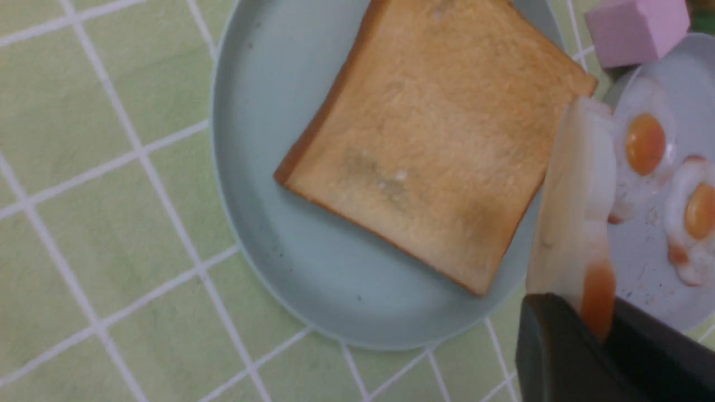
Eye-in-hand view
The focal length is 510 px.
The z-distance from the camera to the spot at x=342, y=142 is 205 mm.
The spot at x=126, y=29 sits 185 mm from the camera.
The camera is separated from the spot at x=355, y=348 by 243 mm.
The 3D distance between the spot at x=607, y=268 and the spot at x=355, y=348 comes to 162 mm.
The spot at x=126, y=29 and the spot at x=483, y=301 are 201 mm apart.
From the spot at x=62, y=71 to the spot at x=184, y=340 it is 108 mm.
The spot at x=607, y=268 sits 101 mm from the camera.
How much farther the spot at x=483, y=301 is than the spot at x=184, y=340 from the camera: 61 mm.
